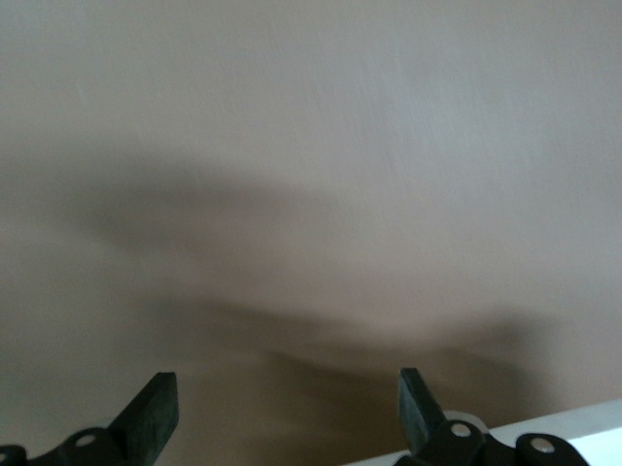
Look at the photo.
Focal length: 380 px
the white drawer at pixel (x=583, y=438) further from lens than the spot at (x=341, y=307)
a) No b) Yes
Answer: a
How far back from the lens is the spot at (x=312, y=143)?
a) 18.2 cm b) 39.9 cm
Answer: a
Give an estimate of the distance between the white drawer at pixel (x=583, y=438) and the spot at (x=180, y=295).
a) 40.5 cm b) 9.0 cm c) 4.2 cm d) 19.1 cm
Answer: d
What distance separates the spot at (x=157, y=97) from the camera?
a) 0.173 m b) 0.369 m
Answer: a
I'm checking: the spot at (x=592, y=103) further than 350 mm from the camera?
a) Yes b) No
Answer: b
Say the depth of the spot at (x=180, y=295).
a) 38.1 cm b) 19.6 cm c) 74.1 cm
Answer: b
